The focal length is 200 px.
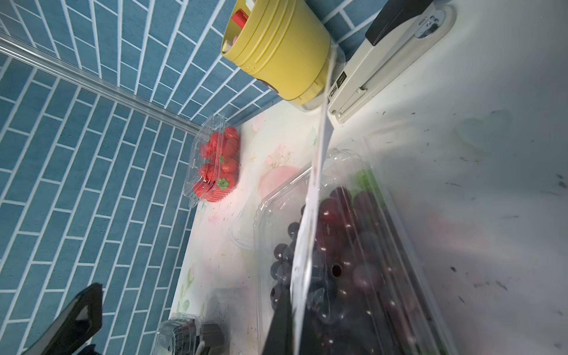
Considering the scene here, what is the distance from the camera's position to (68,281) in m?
0.532

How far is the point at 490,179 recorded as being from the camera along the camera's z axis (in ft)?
0.521

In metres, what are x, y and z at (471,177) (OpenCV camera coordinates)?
(0.156, -0.006, 0.168)

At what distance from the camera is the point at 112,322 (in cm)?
58.3

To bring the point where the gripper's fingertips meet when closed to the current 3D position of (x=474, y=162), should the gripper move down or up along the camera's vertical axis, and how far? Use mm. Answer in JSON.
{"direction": "up", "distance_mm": 68}

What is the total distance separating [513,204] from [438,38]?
0.582ft

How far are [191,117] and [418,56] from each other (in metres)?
0.670

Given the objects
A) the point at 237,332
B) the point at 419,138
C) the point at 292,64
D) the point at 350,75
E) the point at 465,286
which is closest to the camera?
the point at 465,286

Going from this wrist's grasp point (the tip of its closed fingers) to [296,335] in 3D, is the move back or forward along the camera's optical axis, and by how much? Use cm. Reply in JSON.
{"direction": "back", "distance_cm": 2.7}

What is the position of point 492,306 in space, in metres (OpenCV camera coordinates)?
(0.146, 0.080, 0.140)

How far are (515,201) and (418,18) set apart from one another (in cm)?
18.5

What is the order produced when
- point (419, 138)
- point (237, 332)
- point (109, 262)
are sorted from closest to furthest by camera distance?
point (419, 138) → point (237, 332) → point (109, 262)

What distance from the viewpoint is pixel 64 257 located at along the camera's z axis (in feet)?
1.732

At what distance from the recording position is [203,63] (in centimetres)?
44.0

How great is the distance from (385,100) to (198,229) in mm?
593

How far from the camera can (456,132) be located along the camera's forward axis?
0.606 feet

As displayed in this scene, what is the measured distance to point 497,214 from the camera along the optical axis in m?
0.151

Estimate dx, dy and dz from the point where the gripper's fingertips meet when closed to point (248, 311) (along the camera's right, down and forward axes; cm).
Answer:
(-6.6, 15.1, 24.4)

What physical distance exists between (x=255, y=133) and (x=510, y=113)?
42.6cm

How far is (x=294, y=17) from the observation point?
0.243 meters

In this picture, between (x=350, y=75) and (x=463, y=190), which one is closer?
(x=463, y=190)

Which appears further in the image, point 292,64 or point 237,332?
point 237,332

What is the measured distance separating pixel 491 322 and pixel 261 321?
0.269m

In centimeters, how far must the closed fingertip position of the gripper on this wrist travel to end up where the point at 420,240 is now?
15.1

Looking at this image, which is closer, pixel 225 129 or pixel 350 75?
pixel 350 75

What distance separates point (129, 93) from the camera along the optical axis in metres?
0.610

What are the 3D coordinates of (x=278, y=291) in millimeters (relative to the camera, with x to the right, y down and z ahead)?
(-7, 93, 184)
